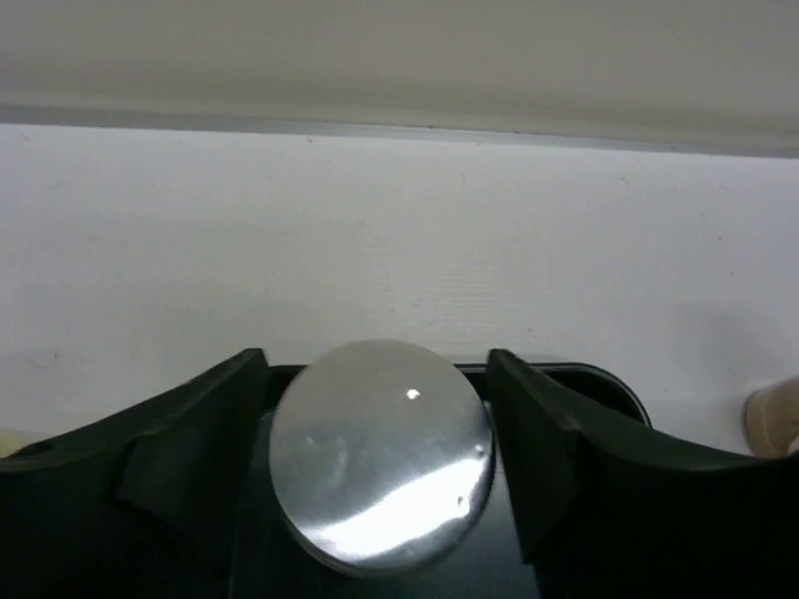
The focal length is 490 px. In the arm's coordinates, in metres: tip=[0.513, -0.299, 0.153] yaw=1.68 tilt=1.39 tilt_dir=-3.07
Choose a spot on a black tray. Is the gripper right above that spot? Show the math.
Black tray: at (272, 567)
Spot straight below the gripper: (374, 360)
Offset right in the image ≈ -0.032 m
Offset up in the image ≈ -0.055 m
Image right, in the arm's axes = (cos(yaw), sin(yaw)) = (cos(1.68), sin(1.68)) = (-0.109, 0.994)
Image up, in the arm's axes = (-sin(yaw), cos(yaw)) = (-0.994, -0.109)
Move = offset right · image right + offset up · image up = -0.032 · (-0.109, 0.994) + (-0.055) · (-0.994, -0.109) = (0.058, -0.026) m
New position = tip + move = (0.513, -0.299) + (0.058, -0.026) = (0.571, -0.325) m
Length of the move = √(0.058² + (-0.026)²) = 0.064 m
Lined up (within 0.02 m)? 0.064 ≥ 0.02, so no
